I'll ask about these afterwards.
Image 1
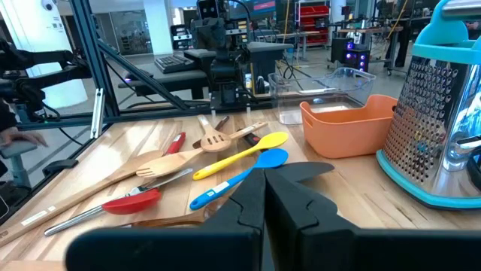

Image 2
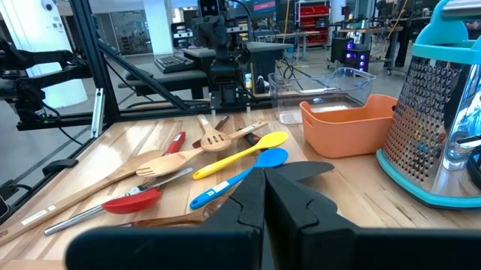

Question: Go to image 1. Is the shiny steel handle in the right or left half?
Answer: Left

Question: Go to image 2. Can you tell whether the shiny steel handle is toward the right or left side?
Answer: Left

